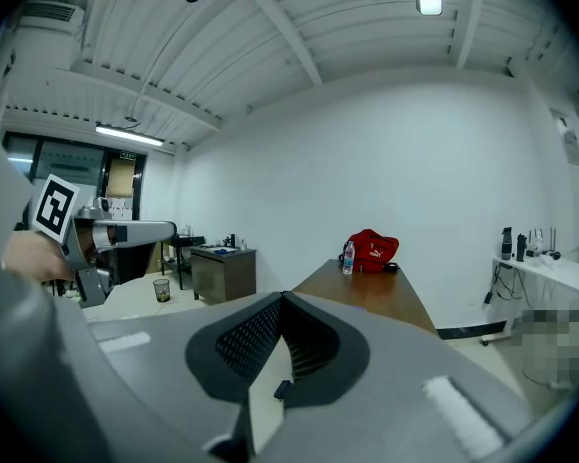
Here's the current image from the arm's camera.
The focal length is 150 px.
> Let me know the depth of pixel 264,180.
1.69 m
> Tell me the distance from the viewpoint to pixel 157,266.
2.55 m
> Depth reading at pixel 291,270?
1.57 m
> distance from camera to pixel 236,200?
1.94 m
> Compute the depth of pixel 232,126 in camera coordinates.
2.00 m
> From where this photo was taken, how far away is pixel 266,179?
1.68 m
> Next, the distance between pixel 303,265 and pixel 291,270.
0.15 m
